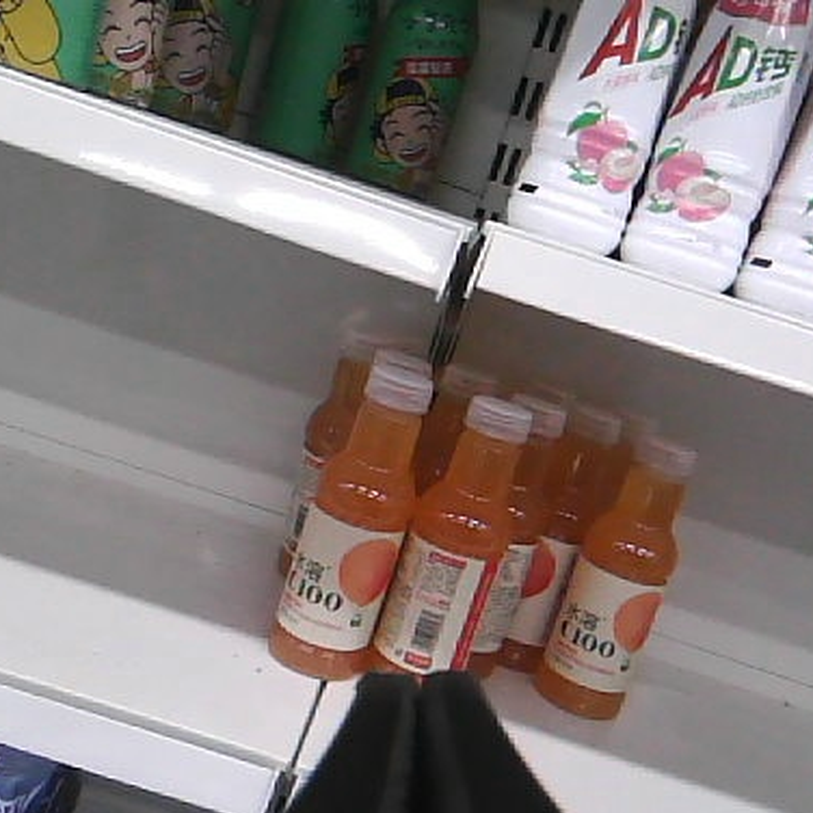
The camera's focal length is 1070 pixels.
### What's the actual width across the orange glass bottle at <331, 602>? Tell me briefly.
Best guess: 58 millimeters.

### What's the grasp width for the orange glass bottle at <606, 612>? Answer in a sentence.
I'd estimate 56 millimeters.

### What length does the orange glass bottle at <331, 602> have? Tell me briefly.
close to 199 millimeters

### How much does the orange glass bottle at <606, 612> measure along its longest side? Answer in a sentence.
I'd say 192 millimeters.

